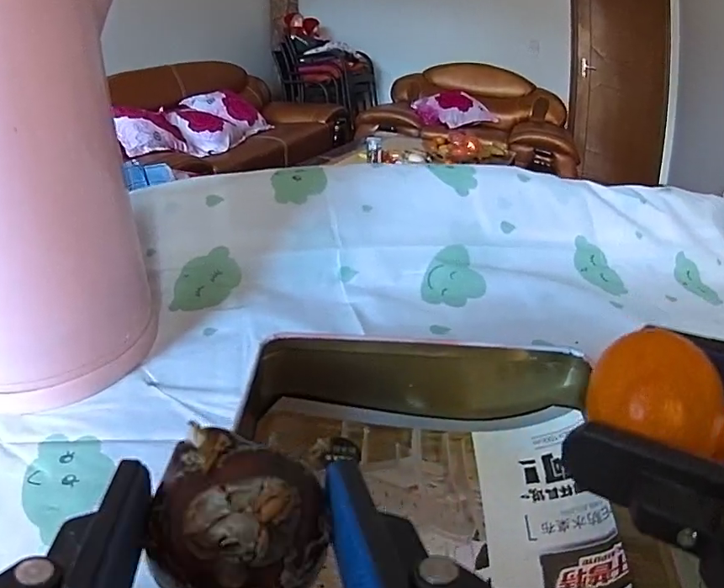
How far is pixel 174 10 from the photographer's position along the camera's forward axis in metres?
3.00

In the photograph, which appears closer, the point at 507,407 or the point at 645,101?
the point at 507,407

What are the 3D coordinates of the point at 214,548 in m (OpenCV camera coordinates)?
(-0.027, 0.050, 0.089)

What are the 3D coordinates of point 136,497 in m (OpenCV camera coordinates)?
(-0.045, 0.042, 0.092)

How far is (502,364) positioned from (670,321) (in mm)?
221

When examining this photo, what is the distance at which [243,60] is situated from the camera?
383.9cm

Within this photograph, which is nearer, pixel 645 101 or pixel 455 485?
pixel 455 485

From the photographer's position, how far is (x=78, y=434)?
8.22 inches

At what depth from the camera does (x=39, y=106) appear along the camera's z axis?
188 millimetres

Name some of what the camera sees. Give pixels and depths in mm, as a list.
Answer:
- metal tray (412, 362): 222 mm
- dark brown mangosteen (237, 547): 90 mm
- orange (656, 391): 101 mm
- tall pink kettle (0, 181): 186 mm

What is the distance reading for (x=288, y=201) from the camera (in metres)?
0.38

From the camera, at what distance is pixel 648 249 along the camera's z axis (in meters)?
0.43

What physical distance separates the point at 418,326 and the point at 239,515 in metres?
0.23

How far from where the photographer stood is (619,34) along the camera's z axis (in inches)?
135.68

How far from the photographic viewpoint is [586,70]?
12.045ft

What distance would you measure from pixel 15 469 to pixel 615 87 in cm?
454.3

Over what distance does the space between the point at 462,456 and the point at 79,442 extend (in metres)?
0.18
